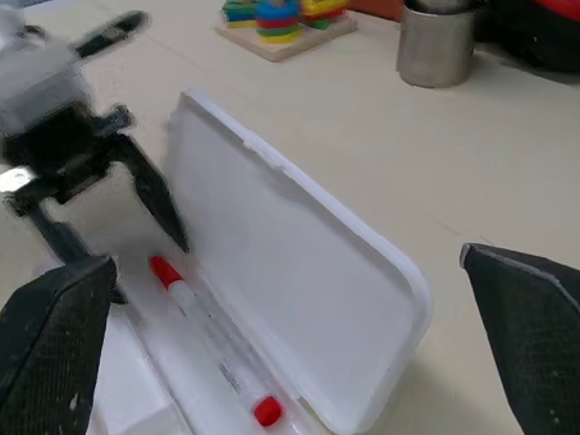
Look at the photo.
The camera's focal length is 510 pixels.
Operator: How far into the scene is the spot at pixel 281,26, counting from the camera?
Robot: 0.551 m
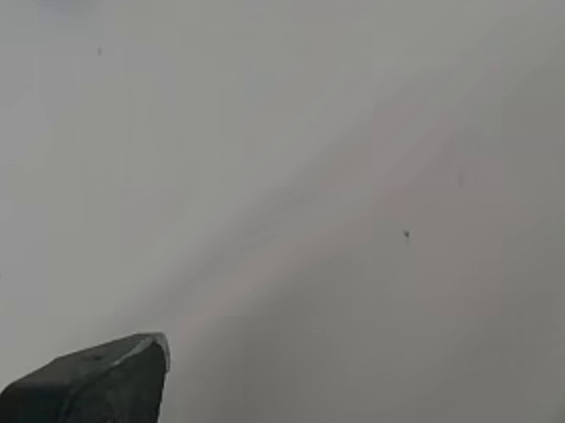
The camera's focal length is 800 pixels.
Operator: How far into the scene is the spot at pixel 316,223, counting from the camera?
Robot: 0.152 m
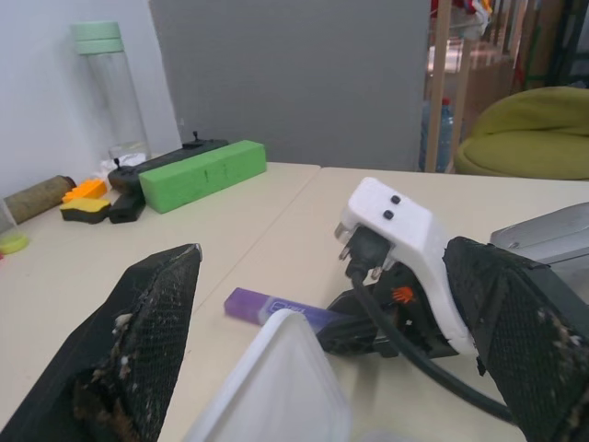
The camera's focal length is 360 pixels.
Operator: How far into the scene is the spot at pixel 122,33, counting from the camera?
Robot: 0.725 m
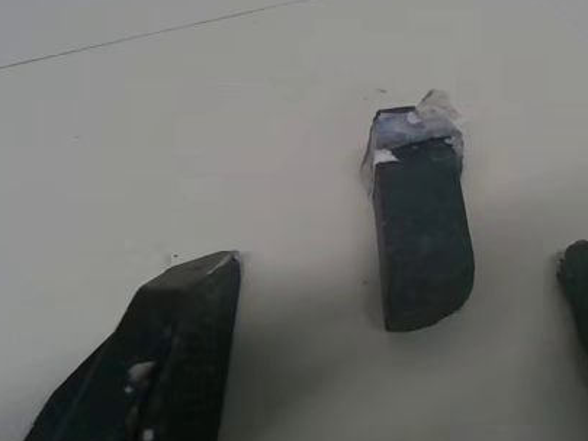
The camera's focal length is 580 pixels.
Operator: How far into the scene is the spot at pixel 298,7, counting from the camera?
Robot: 0.153 m
